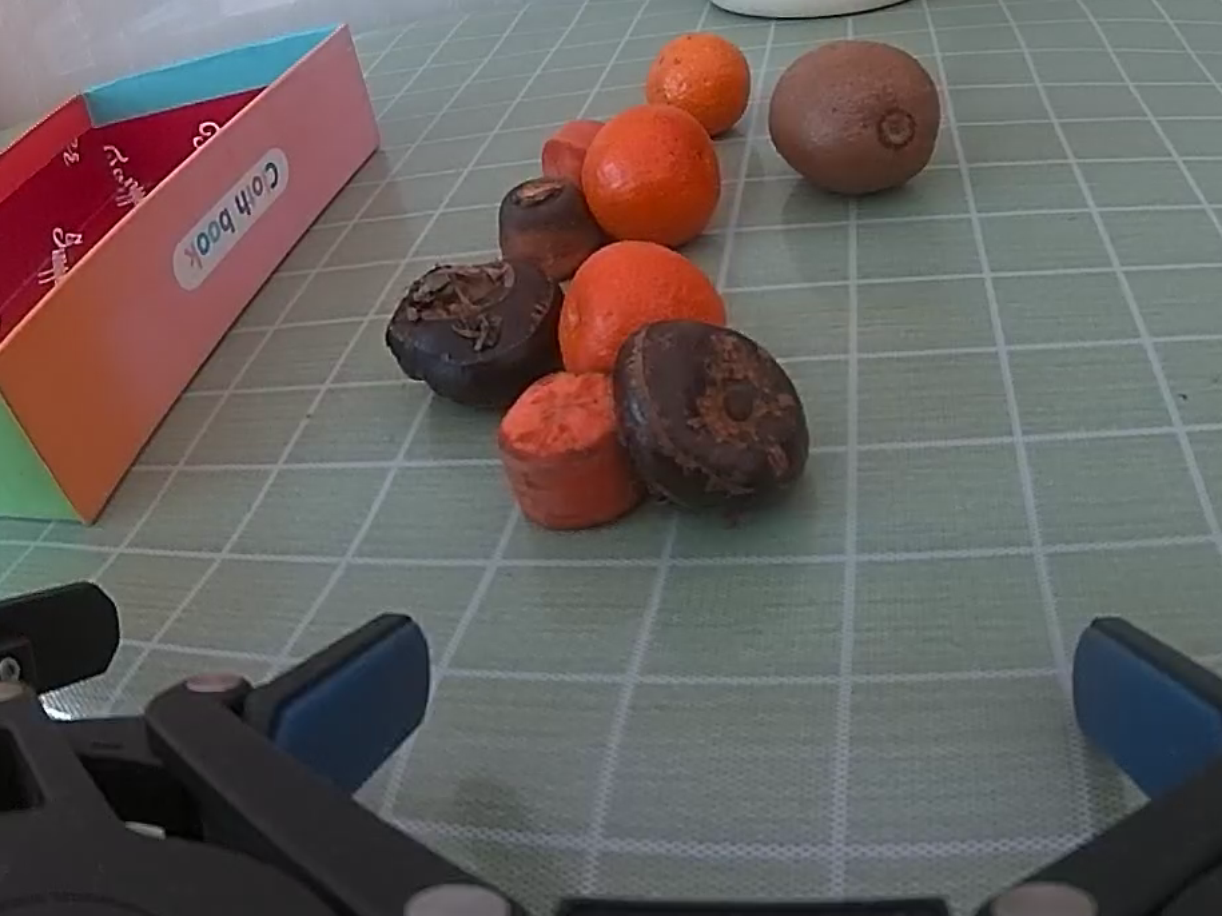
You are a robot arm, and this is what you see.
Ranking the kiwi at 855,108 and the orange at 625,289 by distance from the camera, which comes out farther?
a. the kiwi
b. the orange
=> a
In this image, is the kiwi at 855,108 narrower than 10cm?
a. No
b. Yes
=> b
